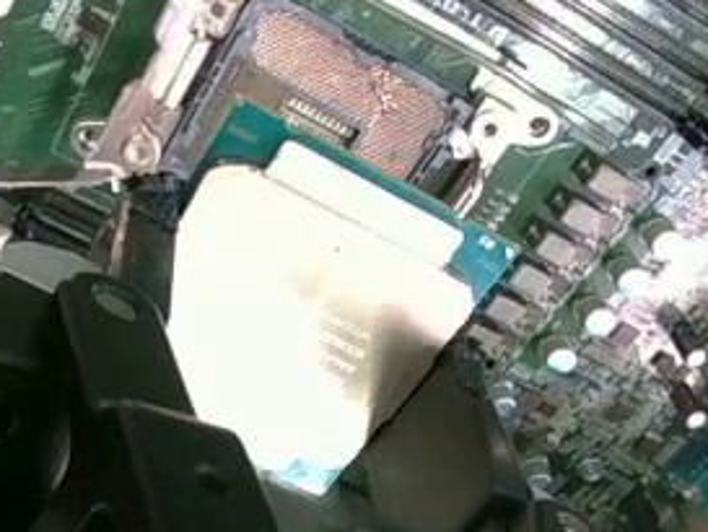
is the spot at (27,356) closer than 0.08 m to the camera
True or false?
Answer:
false
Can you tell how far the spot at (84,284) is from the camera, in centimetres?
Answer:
It's 11.7 cm away.
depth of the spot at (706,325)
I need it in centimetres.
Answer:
29.5 cm.
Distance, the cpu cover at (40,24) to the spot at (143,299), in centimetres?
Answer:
My estimate is 14.1 cm.
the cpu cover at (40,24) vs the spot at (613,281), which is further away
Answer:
The spot at (613,281) is further away.
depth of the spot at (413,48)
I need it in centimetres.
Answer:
About 24.7 cm.
